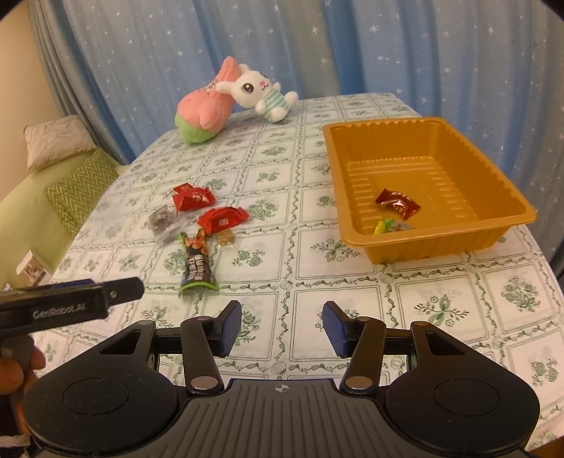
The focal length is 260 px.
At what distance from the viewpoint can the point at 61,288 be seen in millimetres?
124

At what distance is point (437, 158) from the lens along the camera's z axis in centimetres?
36.1

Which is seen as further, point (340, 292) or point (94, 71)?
point (94, 71)

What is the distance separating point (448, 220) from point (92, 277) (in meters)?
0.525

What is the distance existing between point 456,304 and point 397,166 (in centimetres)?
24.7

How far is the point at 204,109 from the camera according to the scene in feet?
1.744

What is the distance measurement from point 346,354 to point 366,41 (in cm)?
87.2

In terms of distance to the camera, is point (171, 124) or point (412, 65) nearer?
point (412, 65)

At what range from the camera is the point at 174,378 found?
0.214m

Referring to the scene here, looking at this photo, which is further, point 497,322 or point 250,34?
point 250,34

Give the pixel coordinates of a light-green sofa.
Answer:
(32, 215)

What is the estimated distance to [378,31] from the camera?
56.0 cm

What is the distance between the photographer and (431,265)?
0.241 meters

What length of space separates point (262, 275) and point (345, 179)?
16.2 cm

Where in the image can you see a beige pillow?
(56, 141)

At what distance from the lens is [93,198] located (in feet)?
3.455

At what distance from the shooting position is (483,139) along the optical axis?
0.642 metres

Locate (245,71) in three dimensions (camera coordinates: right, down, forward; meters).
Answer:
(-0.091, -0.439, 0.564)

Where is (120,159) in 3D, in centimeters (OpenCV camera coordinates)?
(-94.1, -49.7, 128.2)
